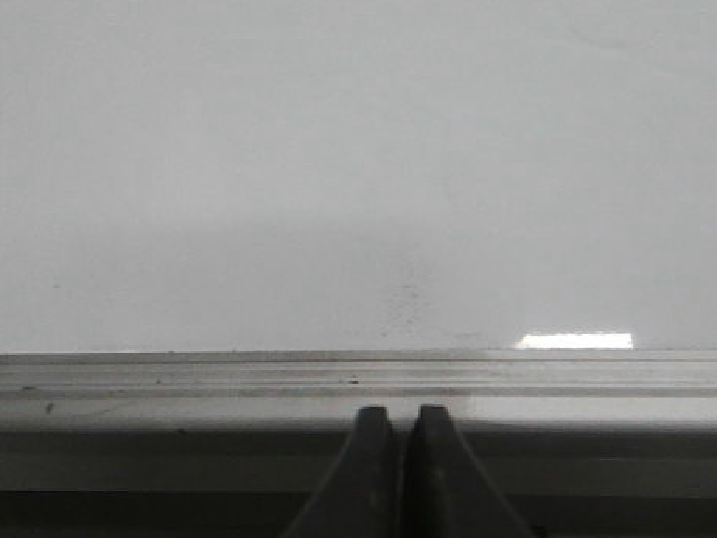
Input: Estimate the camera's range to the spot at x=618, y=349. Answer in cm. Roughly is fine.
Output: 18 centimeters
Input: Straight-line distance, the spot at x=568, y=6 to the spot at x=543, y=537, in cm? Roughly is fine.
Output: 13 centimeters
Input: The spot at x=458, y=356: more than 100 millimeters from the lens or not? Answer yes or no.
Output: yes
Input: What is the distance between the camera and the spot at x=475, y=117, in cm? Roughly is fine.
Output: 19 centimeters
